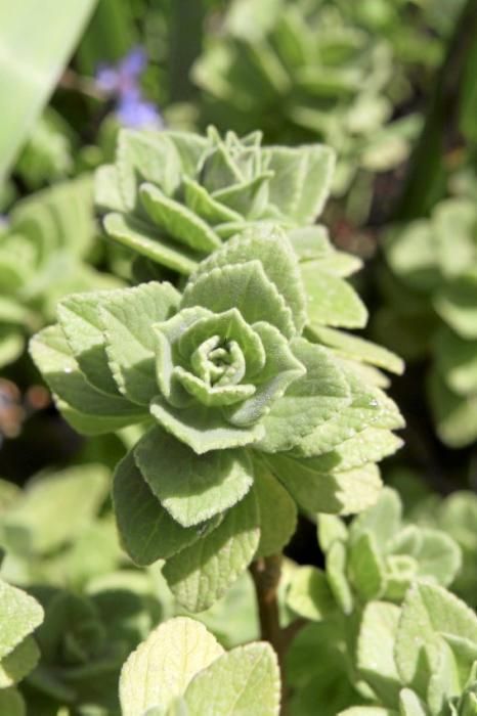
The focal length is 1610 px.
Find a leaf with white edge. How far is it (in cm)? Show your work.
Location: (215, 557)
Edge pixels: (178, 601), (257, 503)
Apparent size = sqrt((257 - 178)^2 + (601 - 503)^2) = 126 px
Actual size ≈ 3.0 cm
Distance from the camera = focal length * actual size / apparent size = 1610 * 3.0 / 126 = 38.3 cm
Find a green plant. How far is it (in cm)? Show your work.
Location: (198, 676)
Edge pixels: (122, 670), (277, 680)
Apparent size = sqrt((277 - 122)^2 + (680 - 670)^2) = 155 px
Actual size ≈ 3.4 cm
Distance from the camera = focal length * actual size / apparent size = 1610 * 3.4 / 155 = 35.3 cm
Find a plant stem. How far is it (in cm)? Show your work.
Location: (270, 608)
Edge pixels: (264, 558), (283, 714)
Apparent size = sqrt((283 - 264)^2 + (714 - 558)^2) = 157 px
Actual size ≈ 4.1 cm
Distance from the camera = focal length * actual size / apparent size = 1610 * 4.1 / 157 = 42.0 cm
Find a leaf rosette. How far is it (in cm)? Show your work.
Location: (218, 412)
Edge pixels: (138, 286), (292, 532)
Apparent size = sqrt((292 - 138)^2 + (532 - 286)^2) = 290 px
Actual size ≈ 6.7 cm
Distance from the camera = focal length * actual size / apparent size = 1610 * 6.7 / 290 = 37.2 cm
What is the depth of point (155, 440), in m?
0.377
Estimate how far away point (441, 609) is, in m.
0.385
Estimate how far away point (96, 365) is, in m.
0.377
